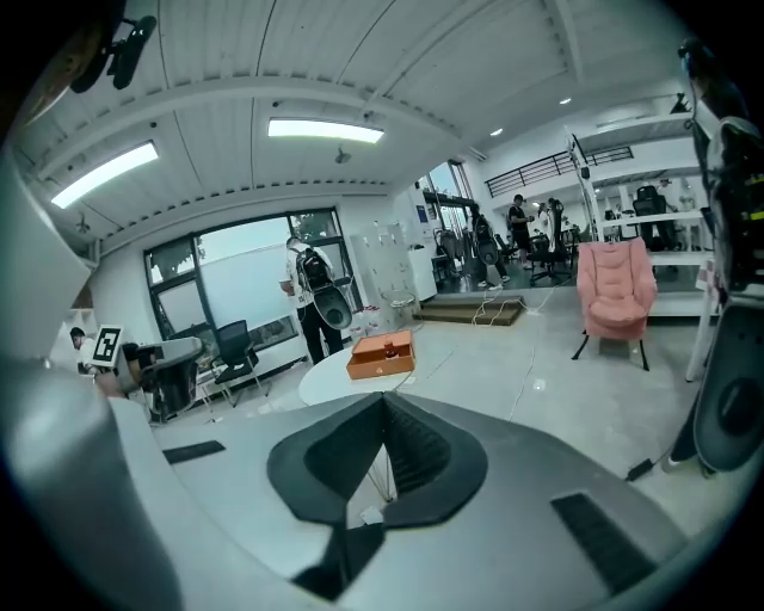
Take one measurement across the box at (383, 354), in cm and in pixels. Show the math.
Real span ~ 26.3 cm
Edge pixels: (350, 360), (414, 350)
Span in the image = sqrt((414 - 350)**2 + (360 - 350)**2) = 65 px
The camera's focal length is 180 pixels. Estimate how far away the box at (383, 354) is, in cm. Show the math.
Distance from the camera = focal length * real span / span in the image = 180 * 26.3 / 65 = 72.8 cm
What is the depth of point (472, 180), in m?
5.666
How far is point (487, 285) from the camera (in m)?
3.274
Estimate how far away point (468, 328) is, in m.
2.377
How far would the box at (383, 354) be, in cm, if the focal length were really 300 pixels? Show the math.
Distance from the camera = focal length * real span / span in the image = 300 * 26.3 / 65 = 121.4 cm
